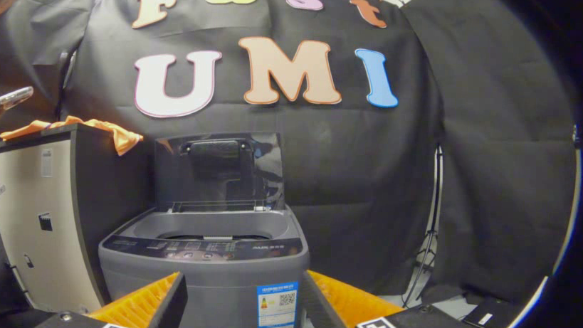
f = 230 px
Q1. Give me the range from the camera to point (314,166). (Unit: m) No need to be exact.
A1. 0.69m

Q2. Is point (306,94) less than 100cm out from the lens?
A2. yes

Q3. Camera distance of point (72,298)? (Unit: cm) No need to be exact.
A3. 20cm

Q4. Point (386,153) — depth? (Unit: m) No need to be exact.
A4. 0.76m

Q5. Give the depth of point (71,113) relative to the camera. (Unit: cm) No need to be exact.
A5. 52cm

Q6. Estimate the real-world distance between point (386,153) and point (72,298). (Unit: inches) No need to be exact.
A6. 38in

